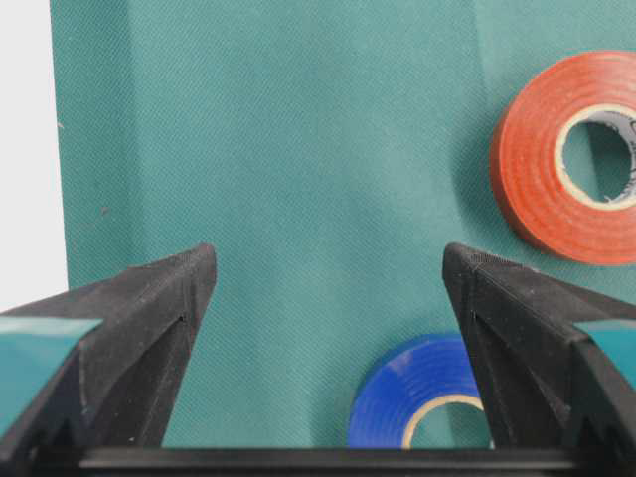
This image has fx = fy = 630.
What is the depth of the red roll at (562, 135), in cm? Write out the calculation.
Physical span ≈ 6.8 cm
Edge pixels: (562, 59), (562, 257)
Apparent span = 257 - 59 = 198 px
Depth = focal length × physical span / apparent span = 630 × 6.8 / 198 = 21.6 cm
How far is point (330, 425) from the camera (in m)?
0.231
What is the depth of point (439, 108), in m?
0.235
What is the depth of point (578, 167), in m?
0.232
